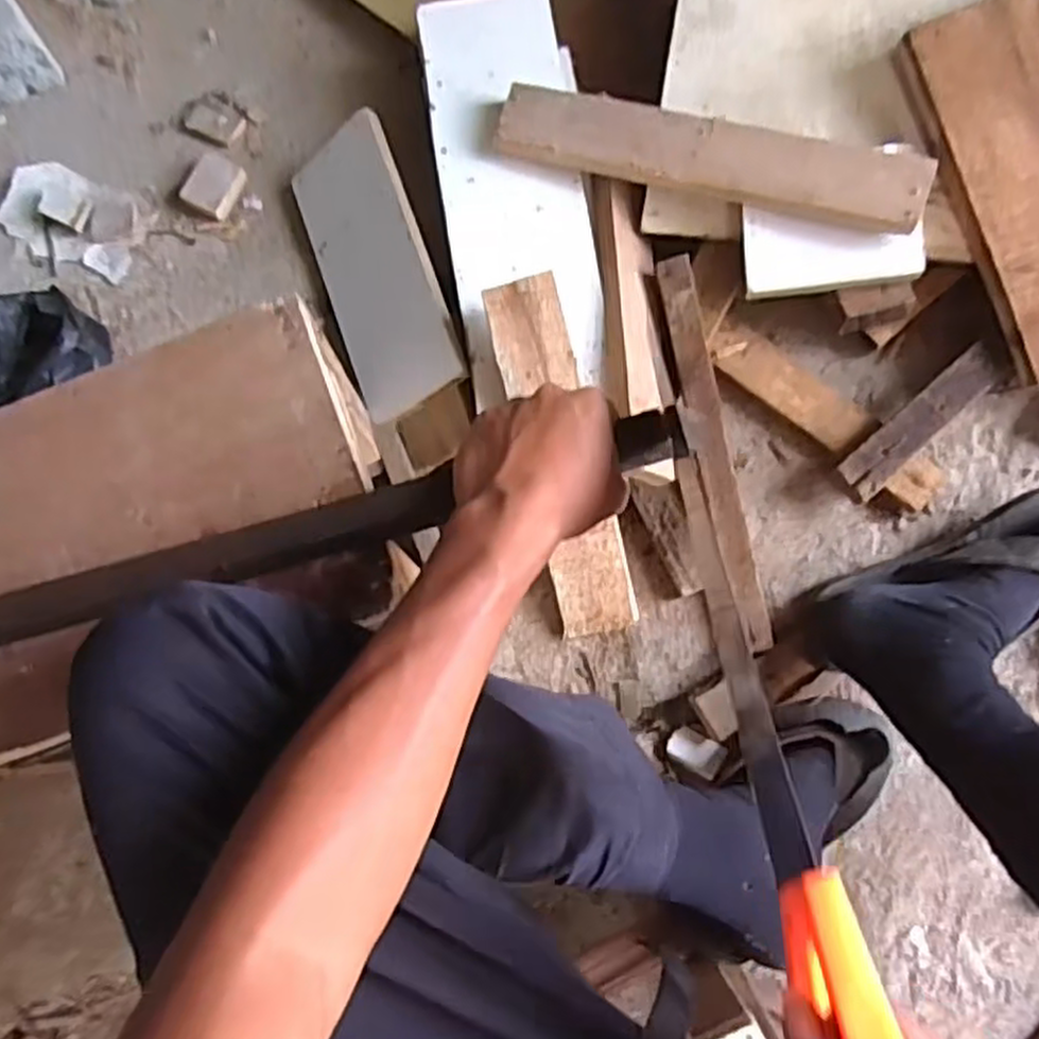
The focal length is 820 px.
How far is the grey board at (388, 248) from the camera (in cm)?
72.0
